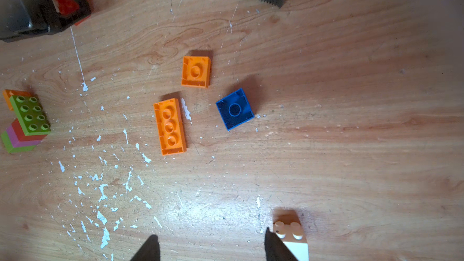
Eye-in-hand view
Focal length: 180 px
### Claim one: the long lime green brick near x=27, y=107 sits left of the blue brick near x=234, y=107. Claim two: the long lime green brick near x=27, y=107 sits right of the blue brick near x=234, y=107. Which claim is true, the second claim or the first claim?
the first claim

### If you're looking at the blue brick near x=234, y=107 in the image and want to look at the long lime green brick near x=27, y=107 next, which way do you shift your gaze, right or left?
left

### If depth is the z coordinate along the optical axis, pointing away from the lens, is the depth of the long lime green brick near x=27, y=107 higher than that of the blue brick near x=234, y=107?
yes

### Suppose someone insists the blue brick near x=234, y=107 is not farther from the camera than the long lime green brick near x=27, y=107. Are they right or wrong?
right

